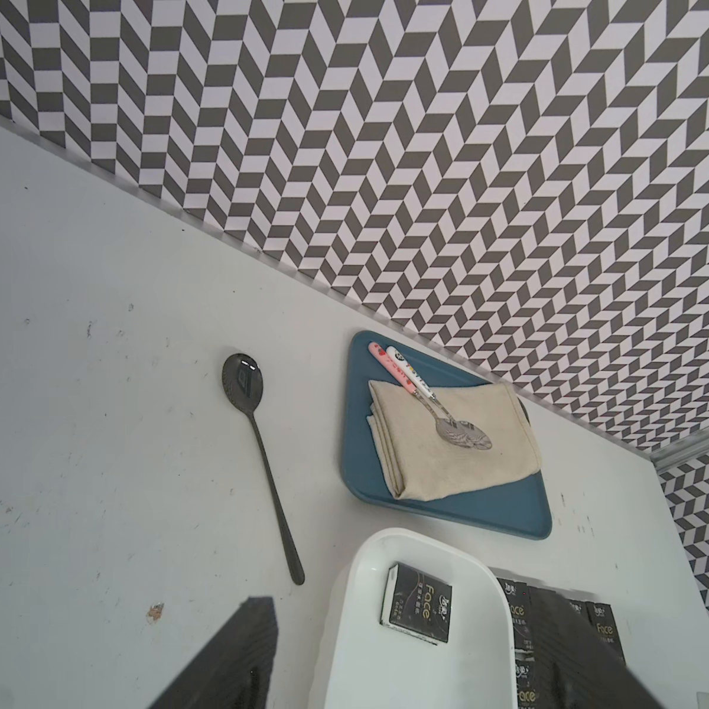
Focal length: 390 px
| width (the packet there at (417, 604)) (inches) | 3 |
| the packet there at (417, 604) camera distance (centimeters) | 36 |
